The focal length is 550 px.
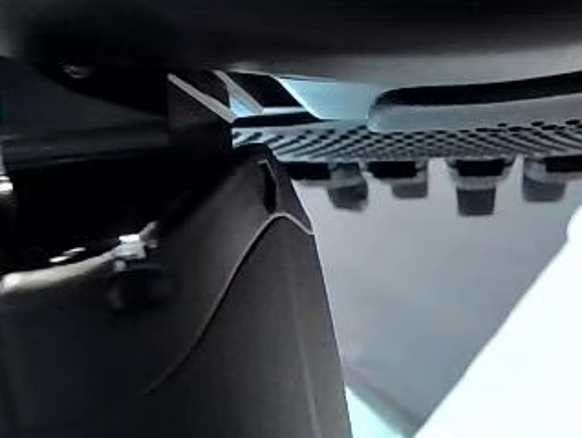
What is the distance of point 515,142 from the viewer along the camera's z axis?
8.8 centimetres

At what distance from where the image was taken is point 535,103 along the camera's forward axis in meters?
0.066

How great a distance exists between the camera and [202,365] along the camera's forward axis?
6.0 cm

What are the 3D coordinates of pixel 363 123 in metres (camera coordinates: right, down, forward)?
(0.011, -0.014, 0.080)

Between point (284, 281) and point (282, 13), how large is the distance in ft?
0.115

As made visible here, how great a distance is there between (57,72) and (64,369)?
3.1cm

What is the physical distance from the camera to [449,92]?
68 millimetres

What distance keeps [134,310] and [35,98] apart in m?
0.027

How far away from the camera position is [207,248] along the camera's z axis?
2.38 inches

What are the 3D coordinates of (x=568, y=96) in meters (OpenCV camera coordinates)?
(0.034, -0.015, 0.064)

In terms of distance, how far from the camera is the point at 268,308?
70mm

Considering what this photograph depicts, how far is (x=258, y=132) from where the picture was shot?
0.085 m

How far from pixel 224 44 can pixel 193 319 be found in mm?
28

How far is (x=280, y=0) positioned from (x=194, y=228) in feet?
0.079

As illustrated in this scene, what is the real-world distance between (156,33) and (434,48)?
2.7 cm

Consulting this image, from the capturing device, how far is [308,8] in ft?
0.169

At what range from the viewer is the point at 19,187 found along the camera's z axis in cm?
6.6

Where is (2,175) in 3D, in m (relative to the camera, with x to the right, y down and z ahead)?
(-0.033, -0.005, 0.071)
